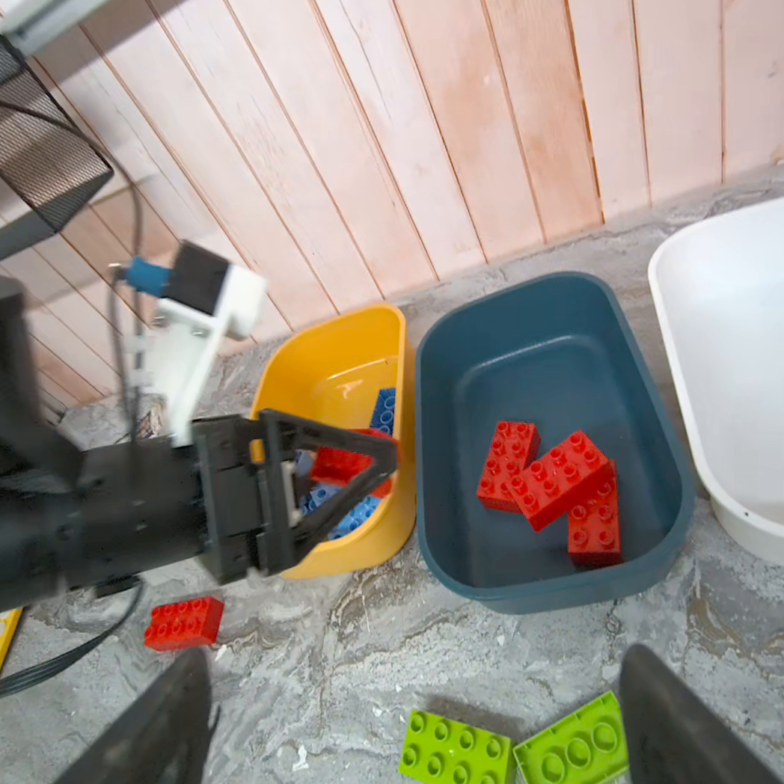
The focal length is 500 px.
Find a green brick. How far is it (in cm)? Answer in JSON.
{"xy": [574, 756], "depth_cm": 26.9}
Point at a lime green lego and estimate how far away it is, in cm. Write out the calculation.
Position in the image: (455, 756)
Opposite edges: (404, 743), (514, 778)
Apparent size = √((514 − 404)² + (778 − 743)²) = 115 px
True size ≈ 6.5 cm
Distance from the camera = focal length × true size ÷ apparent size = 500 × 6.5 ÷ 115 = 28.3 cm
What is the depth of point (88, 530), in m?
0.199
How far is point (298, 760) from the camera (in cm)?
33.7
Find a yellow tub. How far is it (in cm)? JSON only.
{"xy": [350, 357], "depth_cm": 54.8}
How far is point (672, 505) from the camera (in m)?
0.306
